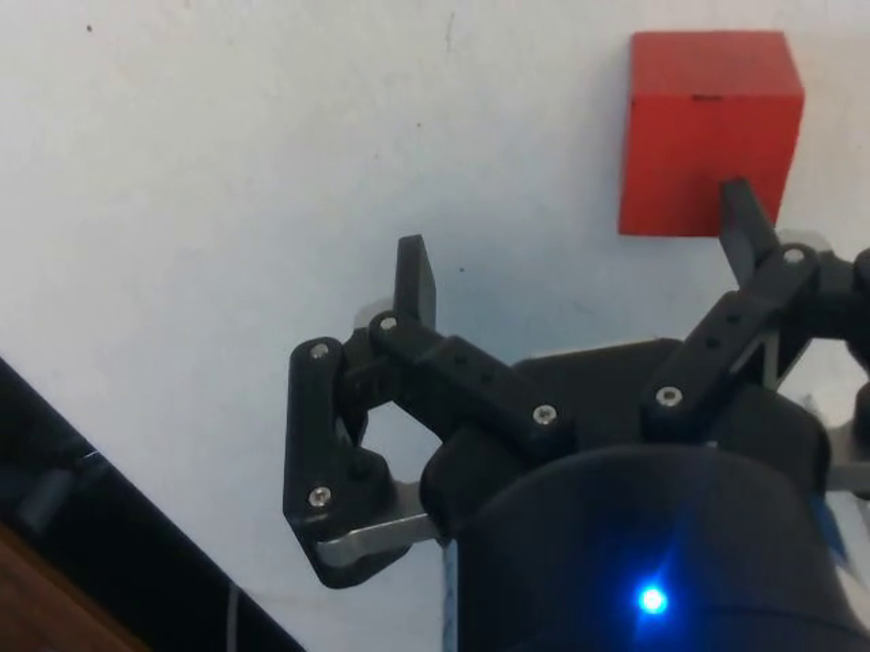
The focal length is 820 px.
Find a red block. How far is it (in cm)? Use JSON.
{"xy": [706, 131], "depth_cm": 24.5}
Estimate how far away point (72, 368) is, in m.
0.438
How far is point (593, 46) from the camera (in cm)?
28.4
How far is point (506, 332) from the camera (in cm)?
37.2
